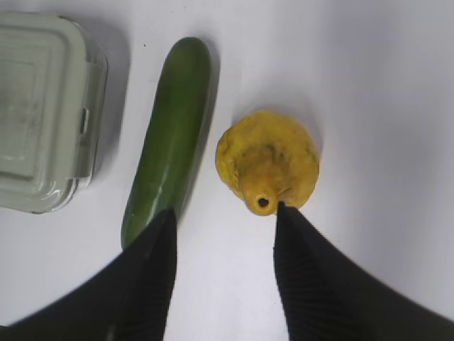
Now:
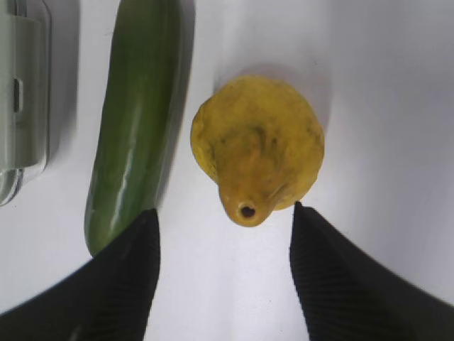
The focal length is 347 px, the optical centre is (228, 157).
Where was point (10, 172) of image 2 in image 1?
[70, 181]
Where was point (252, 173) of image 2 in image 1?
[266, 175]
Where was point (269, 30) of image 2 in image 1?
[277, 79]
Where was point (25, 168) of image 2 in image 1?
[80, 179]
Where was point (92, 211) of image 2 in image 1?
[131, 215]
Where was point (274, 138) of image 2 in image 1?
[282, 153]
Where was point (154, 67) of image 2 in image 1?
[190, 103]
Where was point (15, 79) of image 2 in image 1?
[83, 109]
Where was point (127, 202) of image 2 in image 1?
[161, 208]
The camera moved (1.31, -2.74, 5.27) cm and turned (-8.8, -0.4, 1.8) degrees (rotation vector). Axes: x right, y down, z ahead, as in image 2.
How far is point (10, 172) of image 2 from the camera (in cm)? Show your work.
Same point in image 1: (70, 181)
Lens distortion: small
Corrected for the turn = (70, 181) rotated by (8.8, 0.4, -1.8) degrees = (73, 133)
Shift in x = 73 - 10 = 63 px
Pixels from centre = 73 - 228 = -155 px
Depth = (focal length · move right - pixels from centre · move ahead) / shift = (347 · 1.31 - (-155) · 5.27) / 63 = (454.57 - (-816.85)) / 63 = 1271.42 / 63 = 20.2 cm
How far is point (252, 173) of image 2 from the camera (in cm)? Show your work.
Same point in image 1: (266, 175)
Lens distortion: small
Corrected for the turn = (266, 175) rotated by (8.8, 0.4, -1.8) degrees = (268, 120)
Shift in y = 120 - 173 = -53 px
Pixels from centre = 120 - 157 = -37 px
Depth = (focal length · move down - pixels from centre · move ahead) / shift = (347 · (-2.74) - (-37) · 5.27) / (-53) = (-950.78 - (-194.99)) / (-53) = -755.79 / (-53) = 14.3 cm
